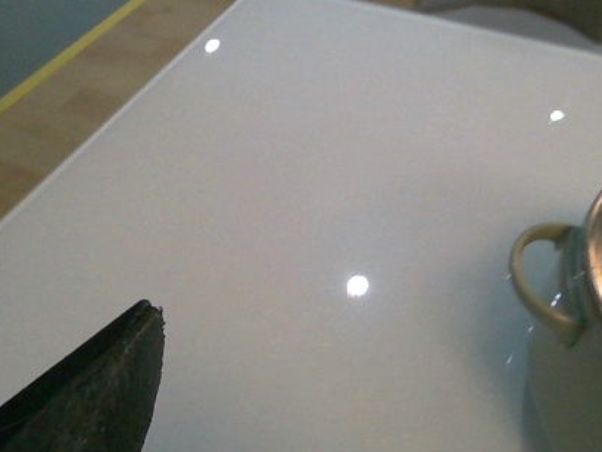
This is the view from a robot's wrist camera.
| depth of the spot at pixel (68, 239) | 53cm. |
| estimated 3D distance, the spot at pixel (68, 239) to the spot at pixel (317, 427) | 28cm. |
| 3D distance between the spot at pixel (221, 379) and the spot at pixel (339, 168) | 24cm. |
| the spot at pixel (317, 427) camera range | 41cm. |
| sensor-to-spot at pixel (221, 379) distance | 43cm. |
